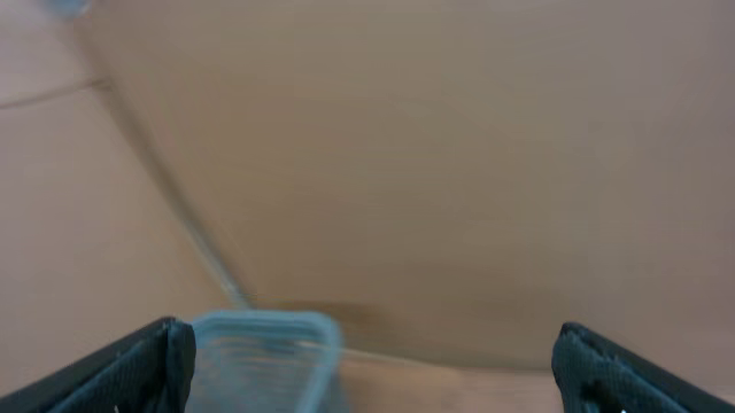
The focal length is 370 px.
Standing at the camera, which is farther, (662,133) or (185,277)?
(185,277)

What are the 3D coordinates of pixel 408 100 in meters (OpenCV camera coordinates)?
(0.052, -0.140, 0.488)

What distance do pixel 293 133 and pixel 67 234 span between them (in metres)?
0.420

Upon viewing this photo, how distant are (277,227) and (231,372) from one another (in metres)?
0.265

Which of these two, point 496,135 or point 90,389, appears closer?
point 90,389

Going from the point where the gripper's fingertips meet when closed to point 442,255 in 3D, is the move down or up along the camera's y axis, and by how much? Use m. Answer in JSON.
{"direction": "down", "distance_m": 0.042}

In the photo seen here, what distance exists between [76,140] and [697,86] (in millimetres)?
891

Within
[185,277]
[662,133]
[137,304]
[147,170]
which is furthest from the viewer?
[185,277]

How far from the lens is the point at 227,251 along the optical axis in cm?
78.6

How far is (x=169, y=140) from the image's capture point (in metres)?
0.688

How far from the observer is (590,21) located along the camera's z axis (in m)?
0.379

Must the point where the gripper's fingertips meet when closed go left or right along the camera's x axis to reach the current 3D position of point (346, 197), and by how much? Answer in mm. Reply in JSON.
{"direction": "left", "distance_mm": 35}

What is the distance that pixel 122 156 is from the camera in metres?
0.714

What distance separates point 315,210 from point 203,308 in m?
0.410

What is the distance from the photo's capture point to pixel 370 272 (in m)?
0.661

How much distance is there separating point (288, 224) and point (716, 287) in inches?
24.71

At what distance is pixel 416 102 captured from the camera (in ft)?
1.596

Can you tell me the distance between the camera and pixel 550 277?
1.780 feet

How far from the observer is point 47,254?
58.8 cm

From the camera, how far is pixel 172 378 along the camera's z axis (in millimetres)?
90

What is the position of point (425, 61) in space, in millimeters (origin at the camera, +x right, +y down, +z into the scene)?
(70, -179, 457)

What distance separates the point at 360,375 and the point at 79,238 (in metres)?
0.569

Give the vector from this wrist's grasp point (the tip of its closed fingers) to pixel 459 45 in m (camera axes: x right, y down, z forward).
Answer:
(0.107, -0.223, 0.338)

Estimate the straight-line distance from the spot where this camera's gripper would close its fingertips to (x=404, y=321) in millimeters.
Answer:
634

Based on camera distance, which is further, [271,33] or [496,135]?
[271,33]

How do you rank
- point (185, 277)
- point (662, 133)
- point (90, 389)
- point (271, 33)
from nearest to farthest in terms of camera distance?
point (90, 389) → point (662, 133) → point (271, 33) → point (185, 277)

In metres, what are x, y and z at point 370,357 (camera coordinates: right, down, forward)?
(0.004, 0.314, 0.780)
